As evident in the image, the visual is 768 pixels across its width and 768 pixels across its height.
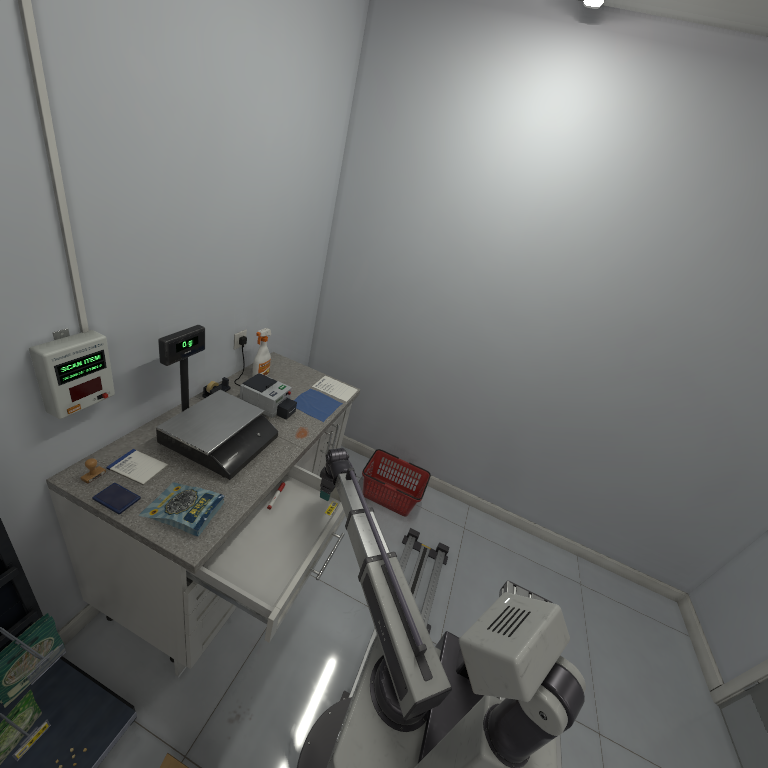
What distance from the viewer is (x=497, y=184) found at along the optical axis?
184.1 cm

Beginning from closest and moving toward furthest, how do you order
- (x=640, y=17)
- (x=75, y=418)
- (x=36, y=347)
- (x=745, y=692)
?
(x=36, y=347), (x=75, y=418), (x=640, y=17), (x=745, y=692)

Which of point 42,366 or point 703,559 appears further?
point 703,559

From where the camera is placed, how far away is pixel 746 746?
1749 mm

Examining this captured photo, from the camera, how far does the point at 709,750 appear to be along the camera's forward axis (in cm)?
177.0

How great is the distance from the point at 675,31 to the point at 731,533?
2541mm

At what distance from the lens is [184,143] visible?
1.146 meters

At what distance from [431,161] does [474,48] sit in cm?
46.7

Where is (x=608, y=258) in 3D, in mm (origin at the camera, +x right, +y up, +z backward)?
(1109, 620, -1809)

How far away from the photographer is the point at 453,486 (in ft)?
8.902

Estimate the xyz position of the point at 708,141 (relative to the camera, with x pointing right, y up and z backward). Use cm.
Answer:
(134.9, 100.8, -152.2)

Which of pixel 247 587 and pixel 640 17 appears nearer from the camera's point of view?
pixel 247 587

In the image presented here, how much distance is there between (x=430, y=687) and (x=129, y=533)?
3.108ft

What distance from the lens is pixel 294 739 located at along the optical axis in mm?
1438

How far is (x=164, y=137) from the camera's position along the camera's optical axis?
1081mm

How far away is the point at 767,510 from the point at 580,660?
4.375 feet

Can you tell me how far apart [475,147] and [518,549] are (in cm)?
244.6

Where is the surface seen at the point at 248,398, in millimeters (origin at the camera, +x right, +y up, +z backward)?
(-615, -66, -1661)

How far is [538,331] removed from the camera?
6.771ft

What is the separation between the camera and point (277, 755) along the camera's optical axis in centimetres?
138.9

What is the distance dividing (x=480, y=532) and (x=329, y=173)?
8.002 ft

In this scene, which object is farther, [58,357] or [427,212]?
[427,212]

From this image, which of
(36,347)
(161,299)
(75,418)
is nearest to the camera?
(36,347)
